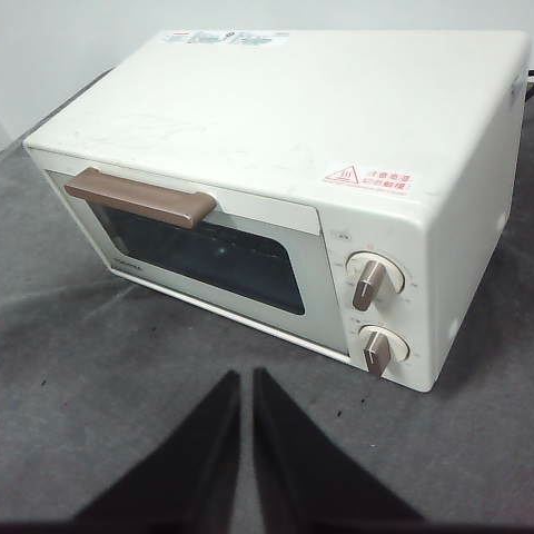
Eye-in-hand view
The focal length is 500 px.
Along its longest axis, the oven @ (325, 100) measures thirty-nine centimetres.
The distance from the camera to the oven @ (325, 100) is thirty-six centimetres.
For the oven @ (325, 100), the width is twenty-seven centimetres.
